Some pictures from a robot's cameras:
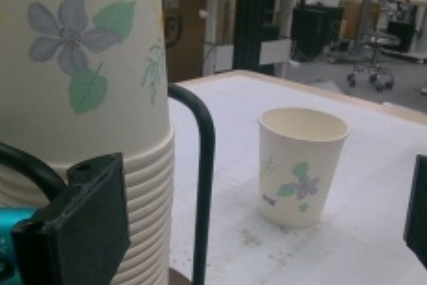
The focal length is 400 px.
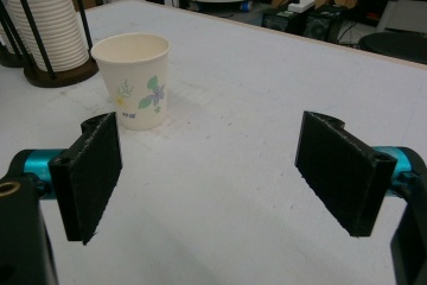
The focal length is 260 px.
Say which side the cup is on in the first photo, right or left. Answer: Right
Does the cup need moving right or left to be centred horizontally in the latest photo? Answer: Right
